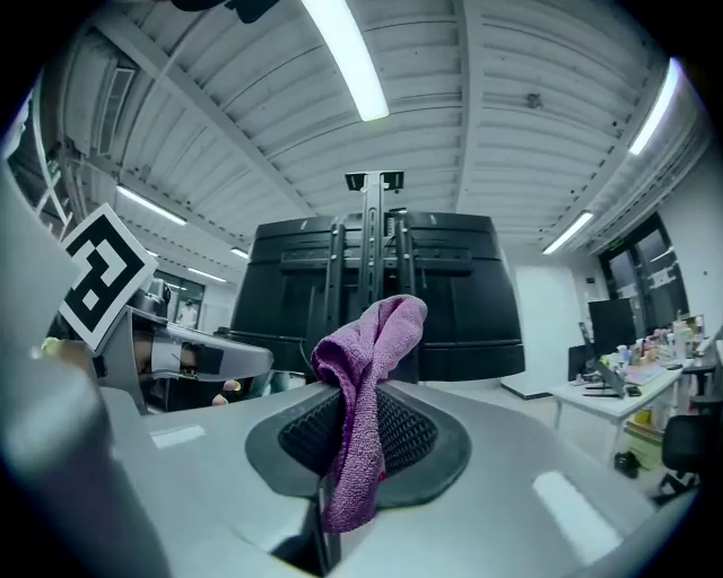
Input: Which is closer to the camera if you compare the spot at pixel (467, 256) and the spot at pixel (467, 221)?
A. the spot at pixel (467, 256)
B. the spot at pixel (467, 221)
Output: A
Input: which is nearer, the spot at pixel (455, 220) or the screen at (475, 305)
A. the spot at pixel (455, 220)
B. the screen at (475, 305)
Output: B
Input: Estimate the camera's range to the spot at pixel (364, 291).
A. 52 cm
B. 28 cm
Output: A
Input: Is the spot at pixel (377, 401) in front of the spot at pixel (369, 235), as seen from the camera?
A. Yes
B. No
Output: A
